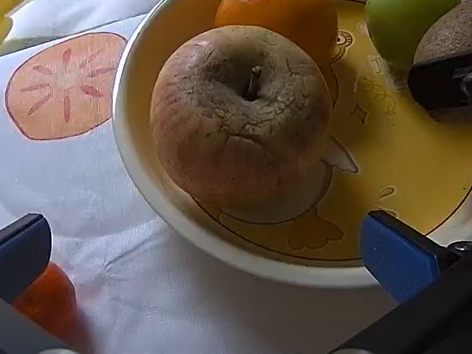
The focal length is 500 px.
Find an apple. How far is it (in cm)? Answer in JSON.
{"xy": [241, 107], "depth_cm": 17.6}
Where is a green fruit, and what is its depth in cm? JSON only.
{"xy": [409, 1], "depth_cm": 22.0}
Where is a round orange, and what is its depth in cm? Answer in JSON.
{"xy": [289, 3], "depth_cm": 22.5}
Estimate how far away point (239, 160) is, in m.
0.170
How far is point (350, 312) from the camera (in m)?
0.186
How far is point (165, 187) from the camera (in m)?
0.200
